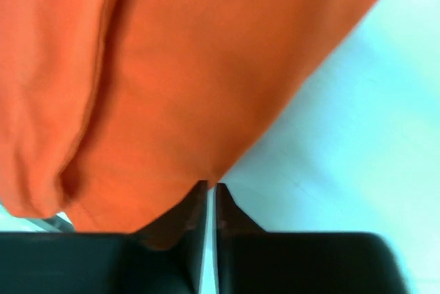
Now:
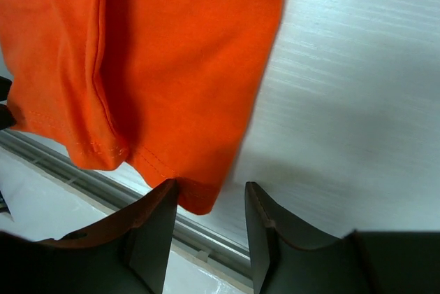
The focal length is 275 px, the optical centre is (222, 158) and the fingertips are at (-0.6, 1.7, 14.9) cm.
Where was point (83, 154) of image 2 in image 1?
[21, 207]
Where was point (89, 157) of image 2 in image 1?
[27, 209]
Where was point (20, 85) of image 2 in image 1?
out of view
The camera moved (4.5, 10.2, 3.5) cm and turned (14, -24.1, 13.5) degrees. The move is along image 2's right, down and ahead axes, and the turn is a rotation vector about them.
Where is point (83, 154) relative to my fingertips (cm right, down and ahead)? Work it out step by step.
Same point in image 1: (21, 207)
Lens distortion: small
Without the rotation = (21, 207) rotated by (-14, 24.1, -13.5) degrees = (175, 295)
Parallax in y = 295 - 154 = 141 px
Pixels from centre = 295 - 158 = 137 px
Depth = (focal length × move down - pixels from centre × move ahead) / parallax = (275 × 10.2 - 137 × 3.5) / 141 = (2805 - 479.5) / 141 = 2325.5 / 141 = 16.5 cm
Right of the camera = (x - centre x) × depth / focal length = (83 - 222) × 16.5 / 275 = -8.3 cm
Down from the camera = (y - centre y) × depth / focal length = (154 - 158) × 16.5 / 275 = -0.2 cm
From the fingertips = (right, down, depth) - fingertips = (-8.3, -0.2, 16.5) - (-0.6, 1.7, 14.9) = (-7.7, -1.9, 1.6) cm
Would the fingertips close on that exact spot? no
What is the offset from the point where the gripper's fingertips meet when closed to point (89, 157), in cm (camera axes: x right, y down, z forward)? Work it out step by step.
Same point in image 1: (27, 209)
Lens distortion: small
Without the rotation = (27, 209) rotated by (-14, 24.1, -13.5) degrees = (180, 297)
Parallax in y = 297 - 157 = 140 px
Pixels from centre = 297 - 158 = 139 px
Depth = (focal length × move down - pixels from centre × move ahead) / parallax = (275 × 10.2 - 139 × 3.5) / 140 = (2805 - 486.5) / 140 = 2318.5 / 140 = 16.6 cm
Right of the camera = (x - centre x) × depth / focal length = (89 - 222) × 16.6 / 275 = -8.0 cm
Down from the camera = (y - centre y) × depth / focal length = (157 - 158) × 16.6 / 275 = -0.1 cm
From the fingertips = (right, down, depth) - fingertips = (-8.0, -0.1, 16.6) - (-0.6, 1.7, 14.9) = (-7.4, -1.8, 1.7) cm
Would the fingertips close on that exact spot? no
